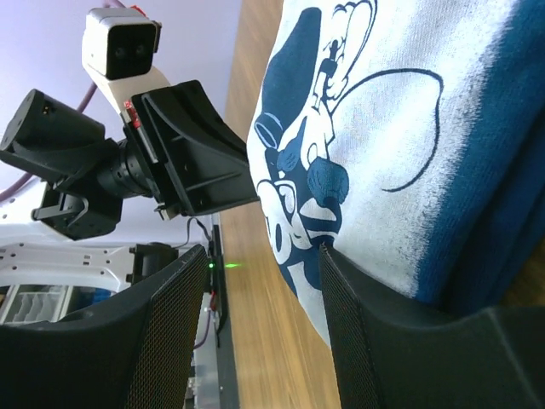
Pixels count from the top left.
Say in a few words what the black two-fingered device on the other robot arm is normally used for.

gripping and holding objects

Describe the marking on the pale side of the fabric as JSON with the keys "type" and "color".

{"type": "printed cartoon-like drawing", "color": "dark blue"}

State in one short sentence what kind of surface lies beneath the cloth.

It is a brown surface with a wood-grain look.

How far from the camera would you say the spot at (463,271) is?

9.5 cm

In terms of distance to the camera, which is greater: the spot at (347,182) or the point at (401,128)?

the spot at (347,182)

